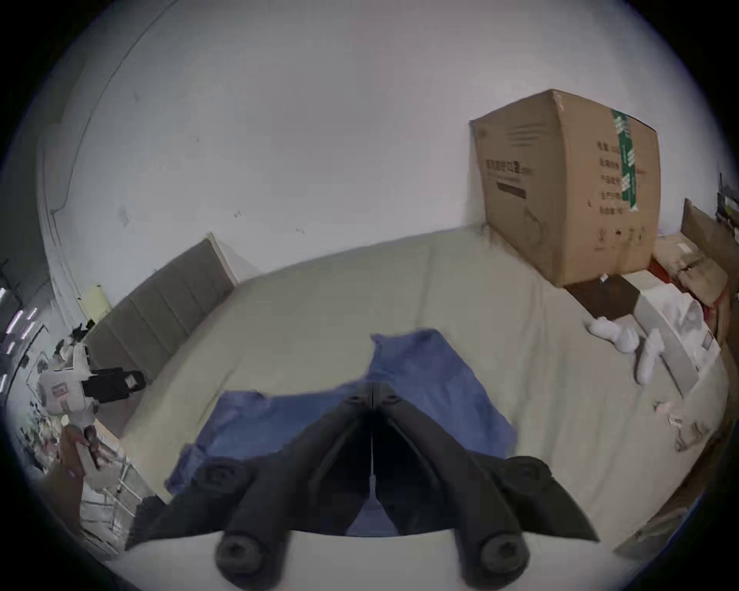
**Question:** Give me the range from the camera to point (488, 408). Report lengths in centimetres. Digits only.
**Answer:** 28.0

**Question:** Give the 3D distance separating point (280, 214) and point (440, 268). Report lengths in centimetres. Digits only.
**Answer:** 83.3

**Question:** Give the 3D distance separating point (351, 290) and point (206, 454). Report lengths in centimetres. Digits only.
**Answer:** 62.3

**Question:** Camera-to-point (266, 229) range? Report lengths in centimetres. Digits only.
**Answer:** 106.7

